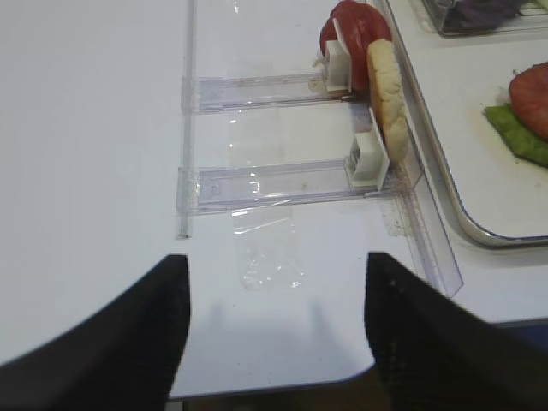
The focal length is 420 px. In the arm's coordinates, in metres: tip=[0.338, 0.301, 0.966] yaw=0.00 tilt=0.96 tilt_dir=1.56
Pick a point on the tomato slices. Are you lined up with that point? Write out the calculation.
Tomato slices: at (351, 29)
Where the gripper would land if it went straight down: (273, 378)
Gap right in the picture ≈ 0.064 m
Gap up in the picture ≈ 0.243 m
Picture right, in the arm's axes = (cos(yaw), sin(yaw)) = (cos(0.00), sin(0.00)) = (1.000, 0.000)
Picture up, in the arm's axes = (-sin(yaw), cos(yaw)) = (0.000, 1.000)
Move = gap right × picture right + gap up × picture up = 0.064 × (1.000, 0.000) + 0.243 × (0.000, 1.000) = (0.064, 0.243) m
Goal = tip + move = (0.338, 0.301) + (0.064, 0.243) = (0.402, 0.544) m
Length of the move = √(0.064² + 0.243²) = 0.251 m
Lined up (within 0.02 m)? 0.251 ≥ 0.02, so no
